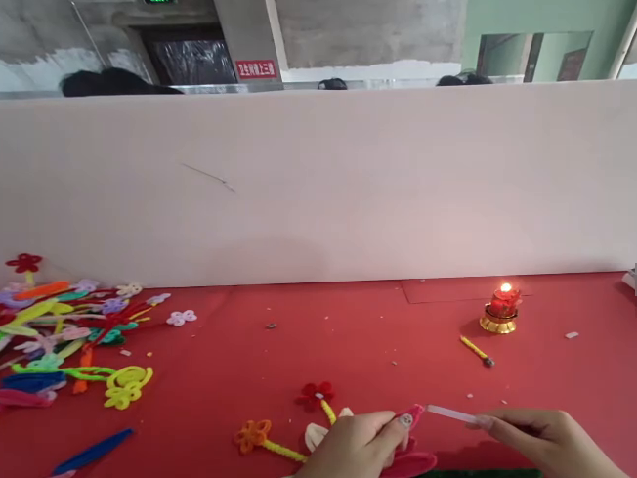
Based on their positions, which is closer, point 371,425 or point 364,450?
point 364,450

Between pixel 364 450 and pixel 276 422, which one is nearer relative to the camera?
pixel 364 450

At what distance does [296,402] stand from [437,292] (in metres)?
0.336

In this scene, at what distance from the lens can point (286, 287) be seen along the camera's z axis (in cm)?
63.3

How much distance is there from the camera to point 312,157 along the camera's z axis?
2.068 feet

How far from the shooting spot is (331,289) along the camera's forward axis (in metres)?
0.607

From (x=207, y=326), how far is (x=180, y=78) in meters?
4.206

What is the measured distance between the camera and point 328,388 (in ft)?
1.187

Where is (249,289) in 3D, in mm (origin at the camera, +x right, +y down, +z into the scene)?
(-132, 135, 644)

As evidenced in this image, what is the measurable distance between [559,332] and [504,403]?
185mm

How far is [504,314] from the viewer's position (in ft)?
1.306

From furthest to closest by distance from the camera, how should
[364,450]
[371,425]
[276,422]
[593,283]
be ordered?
[593,283] → [276,422] → [371,425] → [364,450]

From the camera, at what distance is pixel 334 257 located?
0.626 metres

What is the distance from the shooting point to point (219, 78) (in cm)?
374.2

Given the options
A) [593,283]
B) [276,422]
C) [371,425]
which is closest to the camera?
[371,425]

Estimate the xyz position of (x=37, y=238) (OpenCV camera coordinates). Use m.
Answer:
(-0.562, 0.010, 0.779)

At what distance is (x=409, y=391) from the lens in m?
0.337

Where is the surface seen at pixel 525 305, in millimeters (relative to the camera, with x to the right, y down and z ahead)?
(348, 147, 466)

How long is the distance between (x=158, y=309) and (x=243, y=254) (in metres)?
0.194

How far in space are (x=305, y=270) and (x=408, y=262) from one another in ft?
0.675

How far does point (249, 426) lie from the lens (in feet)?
1.071

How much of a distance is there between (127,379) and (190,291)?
253 mm
